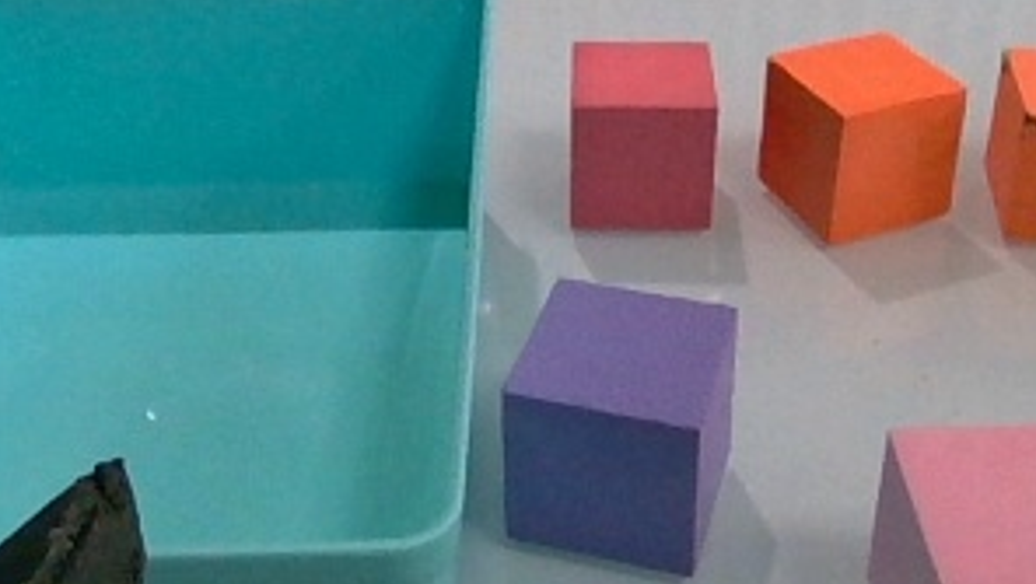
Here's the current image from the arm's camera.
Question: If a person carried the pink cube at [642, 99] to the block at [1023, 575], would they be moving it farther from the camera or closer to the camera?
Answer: closer

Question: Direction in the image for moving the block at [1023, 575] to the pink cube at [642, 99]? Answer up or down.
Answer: up

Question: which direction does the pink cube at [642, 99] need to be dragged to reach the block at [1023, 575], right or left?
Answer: right

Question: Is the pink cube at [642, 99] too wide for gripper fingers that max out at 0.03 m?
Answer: yes

